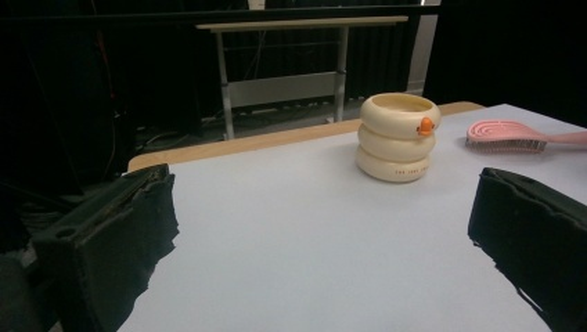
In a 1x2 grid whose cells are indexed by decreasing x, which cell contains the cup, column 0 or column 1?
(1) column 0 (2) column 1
1
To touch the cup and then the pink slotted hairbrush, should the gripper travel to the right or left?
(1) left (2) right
2
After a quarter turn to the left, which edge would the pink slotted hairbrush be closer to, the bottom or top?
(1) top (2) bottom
1
